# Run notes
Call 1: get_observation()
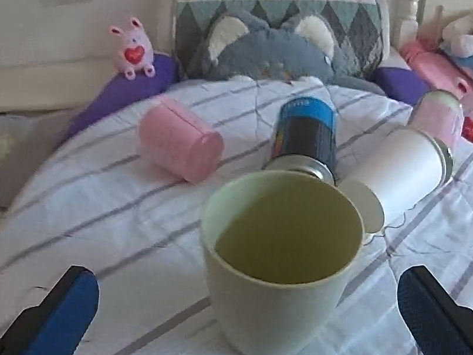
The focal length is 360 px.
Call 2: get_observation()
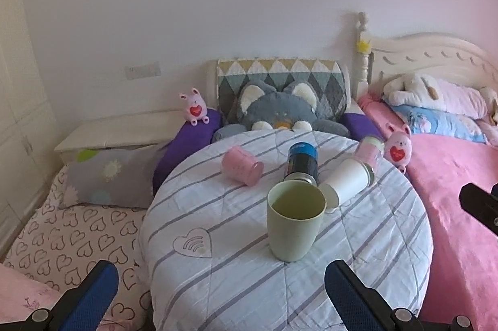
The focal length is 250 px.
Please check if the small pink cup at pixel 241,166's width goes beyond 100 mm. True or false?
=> False
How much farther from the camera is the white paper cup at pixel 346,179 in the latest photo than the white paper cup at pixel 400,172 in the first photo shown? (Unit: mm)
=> 123 mm
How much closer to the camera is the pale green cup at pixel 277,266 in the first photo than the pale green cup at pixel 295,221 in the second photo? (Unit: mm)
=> 67 mm
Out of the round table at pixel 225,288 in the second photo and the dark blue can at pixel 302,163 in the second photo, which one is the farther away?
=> The dark blue can
